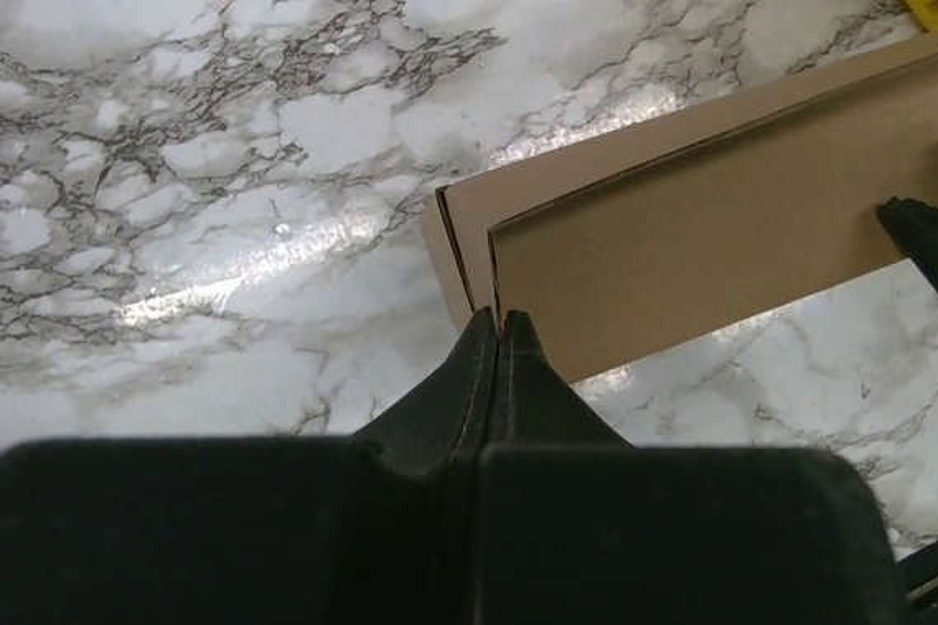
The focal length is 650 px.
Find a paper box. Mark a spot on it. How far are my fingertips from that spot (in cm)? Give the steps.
Where the fingertips would meet: pixel (504, 327), depth ≈ 14.9 cm
Paper box: pixel (726, 230), depth ≈ 18.2 cm
Ahead = object depth − fingertip depth = 18.2 − 14.9 = 3.3 cm
Right of the fingertips ≈ 6.1 cm
Down from the fingertips ≈ -2.3 cm
Straight-line distance = √(ahead² + right² + down²) = √(3.3² + 6.1² + (-2.3)²) = 7.3 cm
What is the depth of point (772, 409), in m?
0.382
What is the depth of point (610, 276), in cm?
17.5
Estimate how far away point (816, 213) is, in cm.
18.8
